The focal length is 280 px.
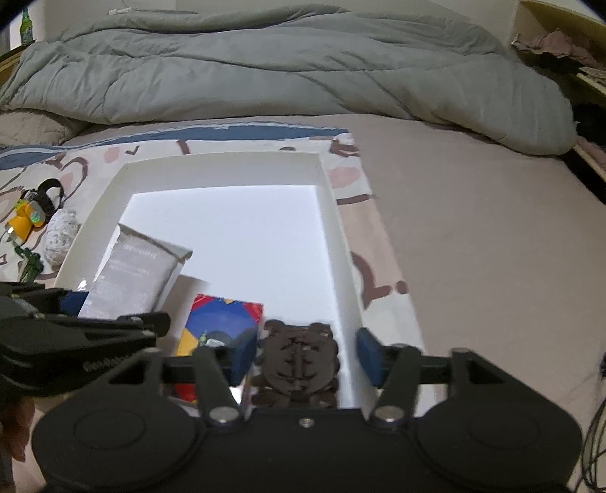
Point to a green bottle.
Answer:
[25,21]

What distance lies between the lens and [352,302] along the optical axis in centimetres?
22.5

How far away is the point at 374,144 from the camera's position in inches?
19.62

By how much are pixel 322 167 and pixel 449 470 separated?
0.327 meters

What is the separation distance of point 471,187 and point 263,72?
0.491 m

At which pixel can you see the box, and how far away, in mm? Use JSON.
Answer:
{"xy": [224, 323], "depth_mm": 217}

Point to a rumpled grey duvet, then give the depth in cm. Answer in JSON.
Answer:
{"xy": [288, 65], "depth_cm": 50.8}

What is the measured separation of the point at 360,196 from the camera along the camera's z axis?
0.336 m

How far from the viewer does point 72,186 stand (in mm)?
339

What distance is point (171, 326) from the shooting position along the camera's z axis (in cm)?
22.8

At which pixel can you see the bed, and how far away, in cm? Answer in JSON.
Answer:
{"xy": [474, 227], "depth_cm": 37.3}

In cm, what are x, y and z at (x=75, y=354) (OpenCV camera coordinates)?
(-9.6, 3.8, 8.2)

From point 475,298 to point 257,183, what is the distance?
0.315m

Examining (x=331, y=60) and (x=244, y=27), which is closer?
(x=331, y=60)

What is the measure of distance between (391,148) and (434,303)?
0.339 m

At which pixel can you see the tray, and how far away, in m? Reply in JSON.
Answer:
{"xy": [333, 212], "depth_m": 0.284}

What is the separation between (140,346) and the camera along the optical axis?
12.1cm

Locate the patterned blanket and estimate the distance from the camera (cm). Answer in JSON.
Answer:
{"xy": [349, 179], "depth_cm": 35.9}

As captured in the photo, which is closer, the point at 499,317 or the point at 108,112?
the point at 499,317

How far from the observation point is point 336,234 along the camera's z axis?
27.4 centimetres

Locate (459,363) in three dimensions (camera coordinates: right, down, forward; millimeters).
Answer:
(47, 31, 76)

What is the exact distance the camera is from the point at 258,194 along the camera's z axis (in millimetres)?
358

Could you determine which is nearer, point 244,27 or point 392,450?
point 392,450
